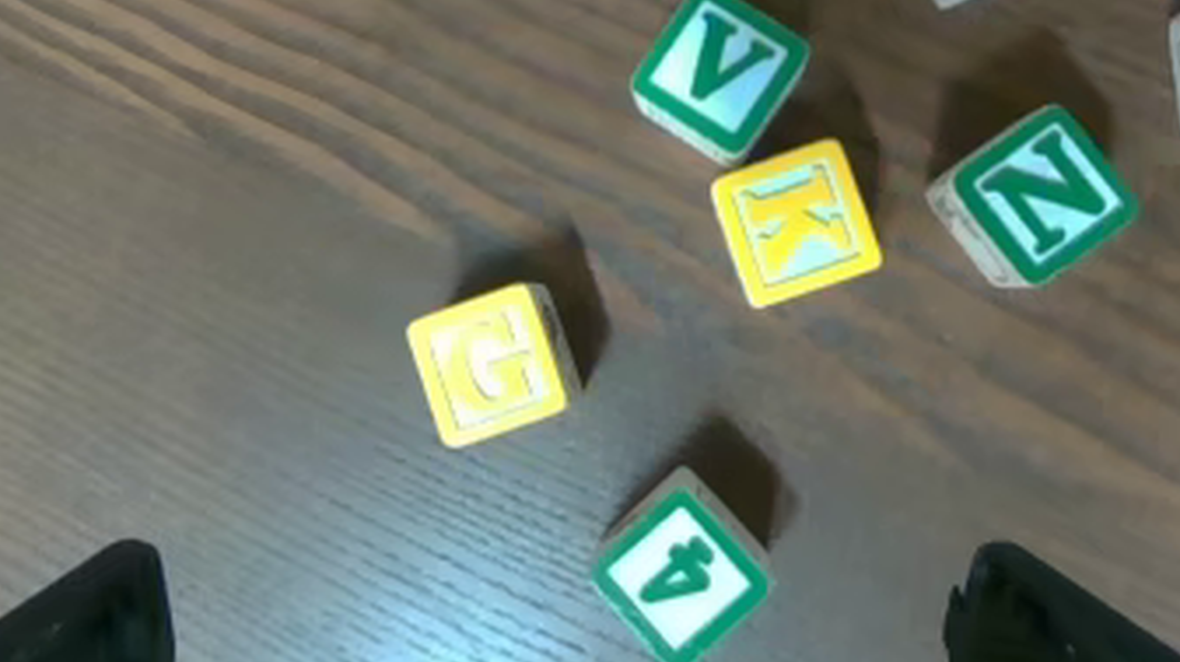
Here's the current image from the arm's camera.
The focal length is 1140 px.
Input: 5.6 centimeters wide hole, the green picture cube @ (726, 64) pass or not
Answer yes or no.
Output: yes
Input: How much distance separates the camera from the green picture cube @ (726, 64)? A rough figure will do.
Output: 25 centimeters
